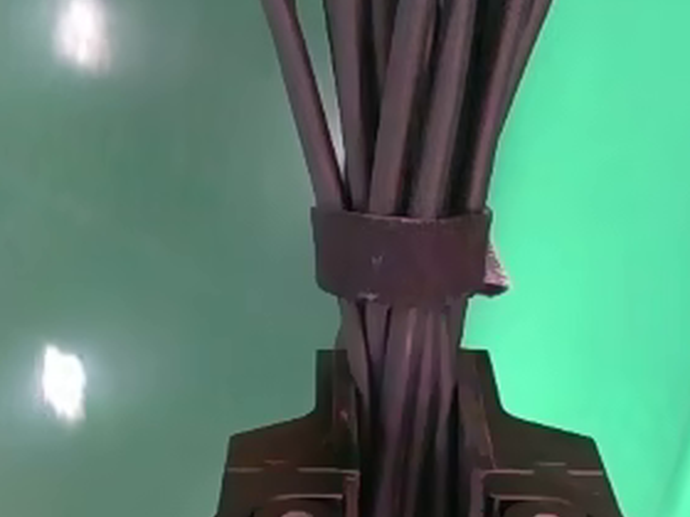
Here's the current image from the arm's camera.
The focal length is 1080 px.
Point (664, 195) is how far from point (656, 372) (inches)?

About 2.8 inches.

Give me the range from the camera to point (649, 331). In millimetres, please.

About 424 millimetres.

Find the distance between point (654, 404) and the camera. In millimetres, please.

About 428 millimetres.

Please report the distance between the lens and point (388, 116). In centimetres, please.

About 13.7 centimetres.

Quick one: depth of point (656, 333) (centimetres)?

About 42.2 centimetres.

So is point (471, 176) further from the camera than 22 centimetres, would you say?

No.

